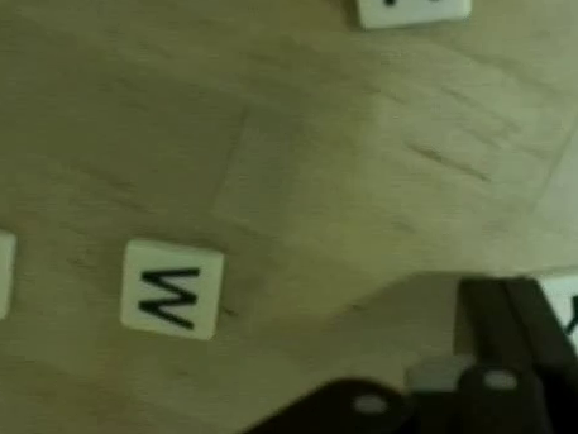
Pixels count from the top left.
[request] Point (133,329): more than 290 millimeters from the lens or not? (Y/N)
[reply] N
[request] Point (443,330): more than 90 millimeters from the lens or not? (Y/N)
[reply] Y
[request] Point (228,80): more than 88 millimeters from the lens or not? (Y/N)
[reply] Y
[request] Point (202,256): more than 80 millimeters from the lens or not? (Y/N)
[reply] Y
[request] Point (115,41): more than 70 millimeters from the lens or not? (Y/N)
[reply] Y
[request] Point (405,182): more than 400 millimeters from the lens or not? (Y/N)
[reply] N
